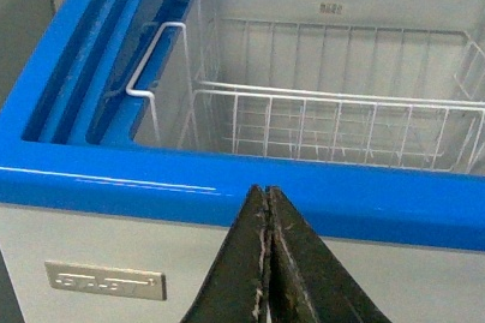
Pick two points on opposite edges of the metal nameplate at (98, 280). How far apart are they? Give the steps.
Real span ≈ 7.0 cm
Edges: (48, 275), (165, 287)
Span in pixels = √((165 − 48)² + (287 − 275)²) = 118 px
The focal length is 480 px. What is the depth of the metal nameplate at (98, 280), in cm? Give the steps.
Depth = focal length × real span / span in pixels = 480 × 7.0 / 118 = 28.5 cm
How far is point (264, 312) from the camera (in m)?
0.067
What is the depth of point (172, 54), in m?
0.430
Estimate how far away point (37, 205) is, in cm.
24.8
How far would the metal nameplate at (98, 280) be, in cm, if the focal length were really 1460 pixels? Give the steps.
Depth = focal length × real span / span in pixels = 1460 × 7.0 / 118 = 86.6 cm
